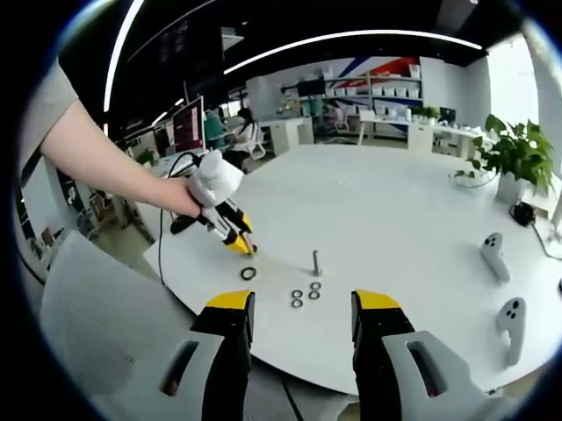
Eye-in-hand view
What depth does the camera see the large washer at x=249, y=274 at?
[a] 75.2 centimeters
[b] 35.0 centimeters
b
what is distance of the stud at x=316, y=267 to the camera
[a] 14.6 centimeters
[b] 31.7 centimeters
b
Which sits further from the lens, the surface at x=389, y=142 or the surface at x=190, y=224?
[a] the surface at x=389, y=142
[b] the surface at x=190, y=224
a
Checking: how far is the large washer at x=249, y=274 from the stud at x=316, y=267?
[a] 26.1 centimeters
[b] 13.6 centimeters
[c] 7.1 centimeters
b
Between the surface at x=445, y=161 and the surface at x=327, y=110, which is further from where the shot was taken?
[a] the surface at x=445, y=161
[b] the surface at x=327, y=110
b
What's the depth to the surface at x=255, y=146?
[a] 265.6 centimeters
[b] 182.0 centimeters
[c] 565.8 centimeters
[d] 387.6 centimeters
a
